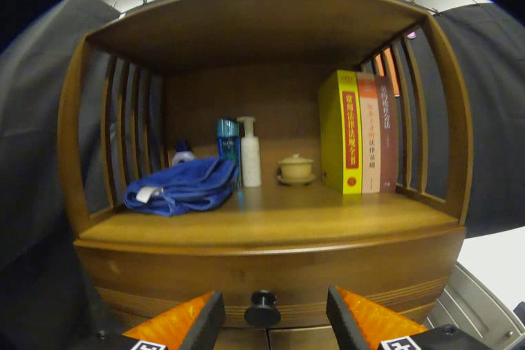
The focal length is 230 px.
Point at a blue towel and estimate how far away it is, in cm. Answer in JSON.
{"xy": [182, 186], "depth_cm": 34.1}
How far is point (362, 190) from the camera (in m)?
0.42
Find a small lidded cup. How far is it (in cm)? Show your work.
Location: (296, 169)
Opposite edges: (277, 171), (312, 168)
Size in pixels = √((312 - 277)² + (171 - 168)²) = 35 px
Actual size ≈ 7.8 cm
Distance = focal length × actual size / size in pixels = 230 × 7.8 / 35 = 51.3 cm
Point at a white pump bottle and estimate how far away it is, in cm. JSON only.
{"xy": [250, 151], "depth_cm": 51.7}
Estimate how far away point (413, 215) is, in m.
0.27
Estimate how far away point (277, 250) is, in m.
0.23
